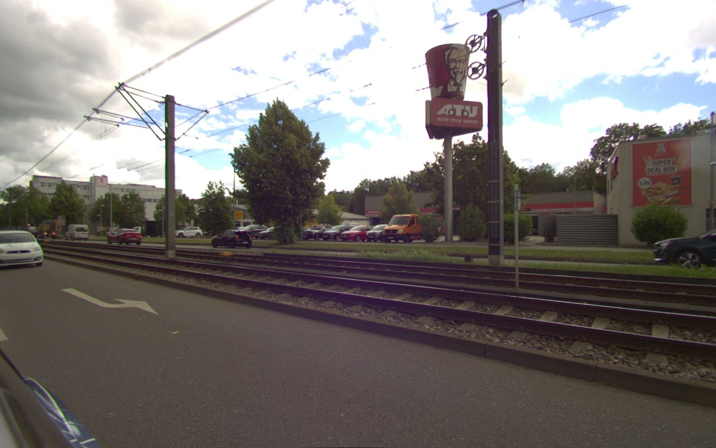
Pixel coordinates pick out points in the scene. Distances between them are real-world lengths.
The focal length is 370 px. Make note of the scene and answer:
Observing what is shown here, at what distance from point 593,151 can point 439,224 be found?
60.8 m

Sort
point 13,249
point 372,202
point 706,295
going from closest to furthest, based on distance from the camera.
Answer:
point 706,295 < point 13,249 < point 372,202

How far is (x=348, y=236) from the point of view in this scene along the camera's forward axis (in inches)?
1275

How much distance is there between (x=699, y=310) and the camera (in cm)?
529

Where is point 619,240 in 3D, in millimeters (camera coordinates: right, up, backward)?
(18710, -1222, -26096)

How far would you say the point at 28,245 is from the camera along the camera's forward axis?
15815 mm

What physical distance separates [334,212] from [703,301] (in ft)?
164

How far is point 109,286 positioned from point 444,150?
28.3 m

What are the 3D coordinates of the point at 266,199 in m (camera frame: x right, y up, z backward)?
(-7.22, 1.89, -31.05)

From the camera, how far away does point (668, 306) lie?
218 inches

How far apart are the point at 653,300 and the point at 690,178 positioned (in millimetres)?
23470

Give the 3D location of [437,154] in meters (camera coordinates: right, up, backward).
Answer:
(7.53, 5.85, -32.95)

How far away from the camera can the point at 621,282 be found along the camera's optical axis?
320 inches

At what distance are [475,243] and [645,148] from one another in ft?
39.9

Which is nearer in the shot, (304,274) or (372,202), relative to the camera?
(304,274)

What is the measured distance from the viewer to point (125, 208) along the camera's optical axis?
6979 centimetres

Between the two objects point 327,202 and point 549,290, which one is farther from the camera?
point 327,202

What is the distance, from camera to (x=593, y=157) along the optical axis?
72.0 m

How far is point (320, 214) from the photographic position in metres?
54.8

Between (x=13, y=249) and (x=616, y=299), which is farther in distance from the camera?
(x=13, y=249)

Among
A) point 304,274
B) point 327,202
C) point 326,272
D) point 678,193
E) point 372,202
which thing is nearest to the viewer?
point 304,274

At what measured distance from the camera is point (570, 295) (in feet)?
21.4

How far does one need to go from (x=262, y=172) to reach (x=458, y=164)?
16.0 metres
